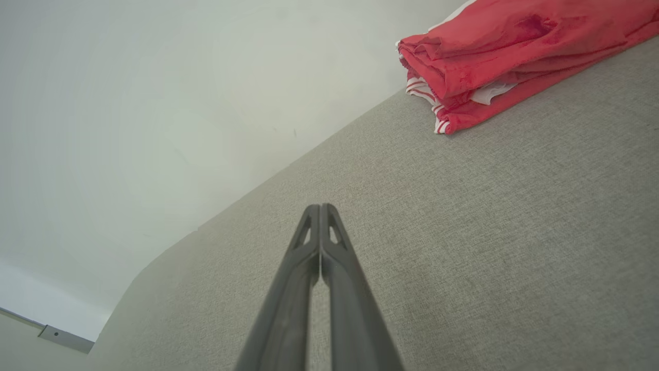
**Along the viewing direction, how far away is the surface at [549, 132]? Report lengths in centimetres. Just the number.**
18.9

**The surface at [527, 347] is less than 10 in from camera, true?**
yep

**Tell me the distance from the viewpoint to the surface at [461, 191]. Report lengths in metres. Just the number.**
0.198

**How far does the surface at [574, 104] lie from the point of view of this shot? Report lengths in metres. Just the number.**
0.191

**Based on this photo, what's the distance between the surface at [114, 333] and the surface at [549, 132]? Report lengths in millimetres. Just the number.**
653

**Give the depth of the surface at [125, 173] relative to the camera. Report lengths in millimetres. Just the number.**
643

